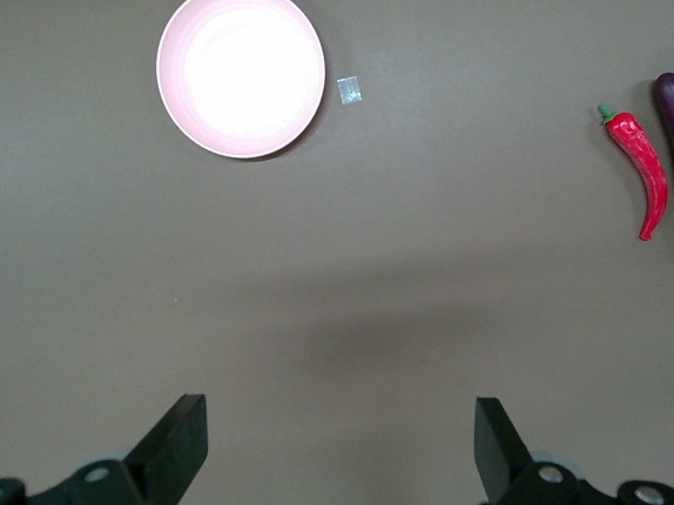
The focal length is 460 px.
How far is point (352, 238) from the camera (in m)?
0.577
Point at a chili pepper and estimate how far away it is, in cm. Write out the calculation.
Position in the image: (624, 128)
Edges: (622, 111), (658, 223)
Apparent size = √((658 - 622)² + (223 - 111)²) = 118 px
Physical size ≈ 14.4 cm
Depth = focal length × physical size / apparent size = 460 × 14.4 / 118 = 56.1 cm
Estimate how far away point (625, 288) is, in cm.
57.7
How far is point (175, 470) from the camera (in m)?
0.127
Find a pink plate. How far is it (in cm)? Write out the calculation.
Position in the image: (241, 67)
Edges: (179, 8), (302, 131)
Apparent size = √((302 - 179)² + (131 - 8)²) = 174 px
Physical size ≈ 19.8 cm
Depth = focal length × physical size / apparent size = 460 × 19.8 / 174 = 52.3 cm
